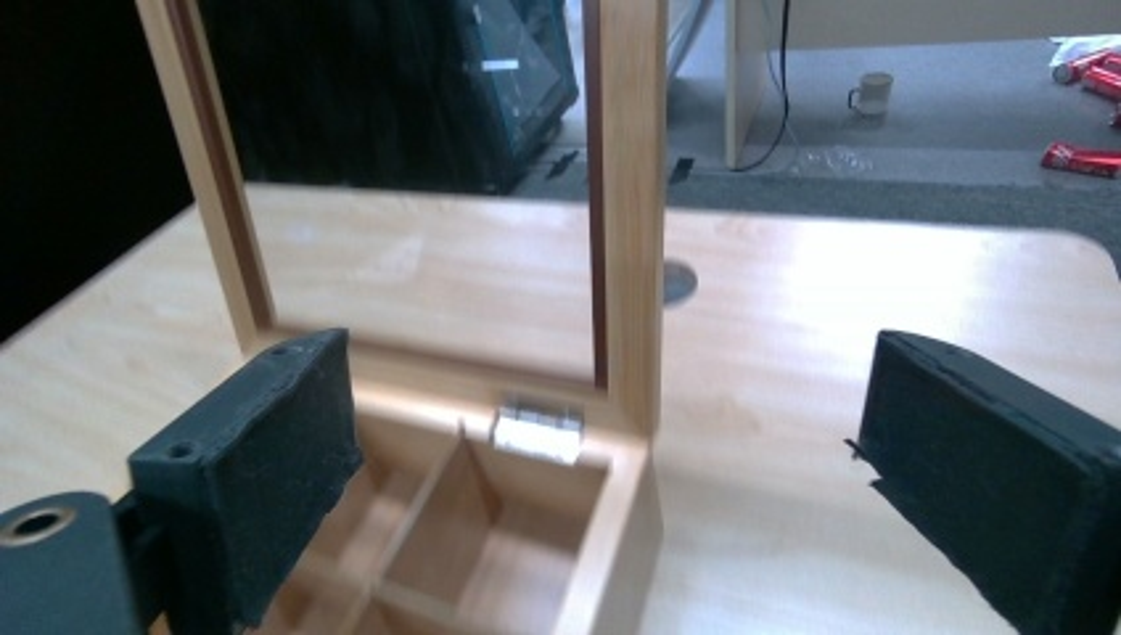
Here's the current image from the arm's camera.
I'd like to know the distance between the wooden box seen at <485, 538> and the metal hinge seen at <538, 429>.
about 8.1 cm
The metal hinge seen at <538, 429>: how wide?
about 2.0 cm
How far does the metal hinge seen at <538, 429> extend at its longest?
about 3.8 cm
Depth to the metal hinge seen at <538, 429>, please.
about 23.6 cm
